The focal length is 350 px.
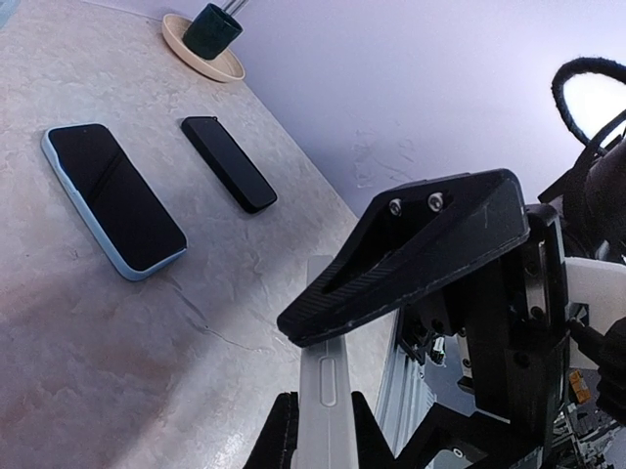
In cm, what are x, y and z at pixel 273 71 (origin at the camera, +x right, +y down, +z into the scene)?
(-9.5, -37.8, 73.8)

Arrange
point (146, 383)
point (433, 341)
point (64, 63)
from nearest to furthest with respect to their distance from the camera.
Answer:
1. point (146, 383)
2. point (64, 63)
3. point (433, 341)

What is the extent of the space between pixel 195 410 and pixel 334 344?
0.538ft

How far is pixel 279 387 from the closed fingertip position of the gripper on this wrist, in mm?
198

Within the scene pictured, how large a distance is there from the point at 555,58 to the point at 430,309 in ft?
2.39

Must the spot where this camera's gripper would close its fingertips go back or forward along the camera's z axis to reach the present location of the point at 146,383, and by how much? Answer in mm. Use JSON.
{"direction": "forward", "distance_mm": 94}

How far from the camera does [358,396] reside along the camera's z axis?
3.30 inches

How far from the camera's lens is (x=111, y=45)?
1.206ft

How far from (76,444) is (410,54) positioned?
780 millimetres

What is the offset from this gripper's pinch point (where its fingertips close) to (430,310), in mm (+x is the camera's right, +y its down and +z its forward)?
(52, -16, 56)

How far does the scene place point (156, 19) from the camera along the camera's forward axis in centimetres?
54.6

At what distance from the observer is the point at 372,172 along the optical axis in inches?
29.18

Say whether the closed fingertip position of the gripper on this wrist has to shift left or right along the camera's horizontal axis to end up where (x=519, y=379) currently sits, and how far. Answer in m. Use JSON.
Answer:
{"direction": "right", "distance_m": 0.081}

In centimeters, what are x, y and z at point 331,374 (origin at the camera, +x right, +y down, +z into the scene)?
(0.4, 3.5, 8.2)

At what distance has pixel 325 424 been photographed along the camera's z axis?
0.07 meters

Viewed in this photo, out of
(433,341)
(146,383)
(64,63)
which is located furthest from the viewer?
(433,341)

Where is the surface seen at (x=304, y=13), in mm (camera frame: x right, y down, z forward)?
(-22, -504, 675)

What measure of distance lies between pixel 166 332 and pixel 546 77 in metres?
0.80

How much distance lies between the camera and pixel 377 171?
738 mm

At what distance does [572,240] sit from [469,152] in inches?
23.10

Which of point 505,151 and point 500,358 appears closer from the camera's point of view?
point 500,358

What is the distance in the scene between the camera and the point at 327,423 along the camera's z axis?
0.07 metres

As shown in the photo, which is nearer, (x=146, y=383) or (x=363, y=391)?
(x=146, y=383)

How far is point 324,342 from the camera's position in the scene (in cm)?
9.4

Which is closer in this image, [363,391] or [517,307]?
[517,307]

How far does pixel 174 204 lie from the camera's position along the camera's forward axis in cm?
31.0

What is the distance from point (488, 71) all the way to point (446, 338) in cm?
57.4
